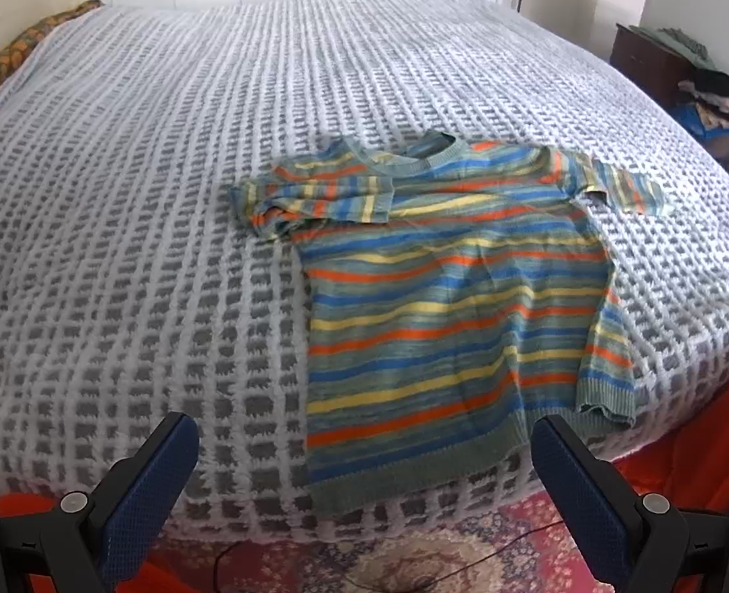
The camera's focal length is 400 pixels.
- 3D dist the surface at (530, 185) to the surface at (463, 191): 11.6 cm
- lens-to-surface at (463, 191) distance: 50.8 cm
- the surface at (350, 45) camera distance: 88.9 cm
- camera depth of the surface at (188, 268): 42.1 cm
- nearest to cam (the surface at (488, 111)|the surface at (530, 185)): the surface at (530, 185)
